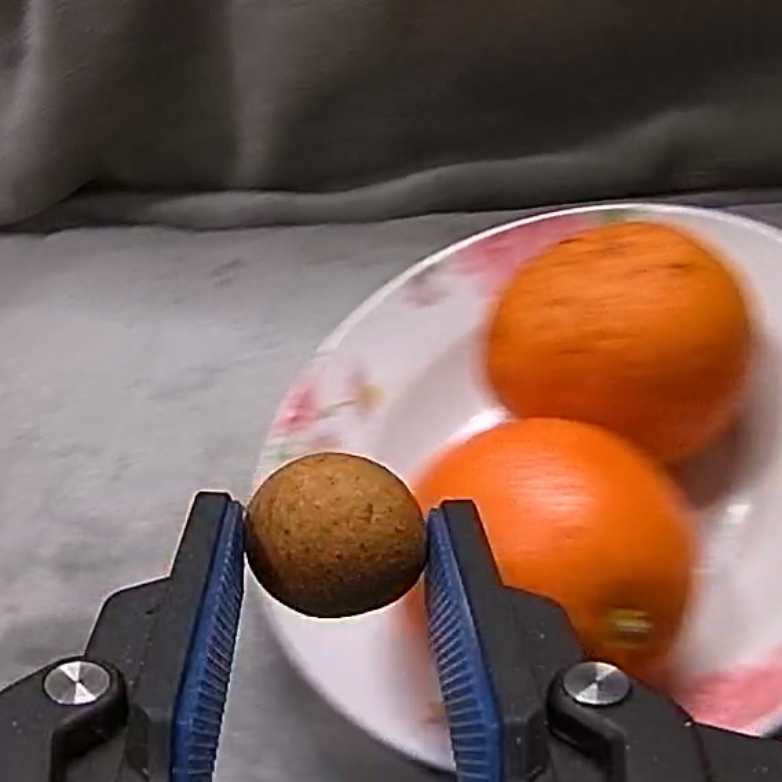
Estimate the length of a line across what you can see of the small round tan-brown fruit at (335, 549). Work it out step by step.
Real span ≈ 2.4 cm
Opposite edges: (335, 452), (335, 618)
Apparent span = 618 - 452 = 166 px
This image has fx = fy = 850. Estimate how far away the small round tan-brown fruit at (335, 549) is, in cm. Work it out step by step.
Distance = focal length * real span / apparent span = 850 * 2.4 / 166 = 12.3 cm
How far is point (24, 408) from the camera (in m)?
0.353
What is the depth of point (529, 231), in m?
0.271
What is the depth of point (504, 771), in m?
0.070
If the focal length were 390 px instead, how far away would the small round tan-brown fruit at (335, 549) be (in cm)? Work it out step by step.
Distance = focal length * real span / apparent span = 390 * 2.4 / 166 = 5.6 cm
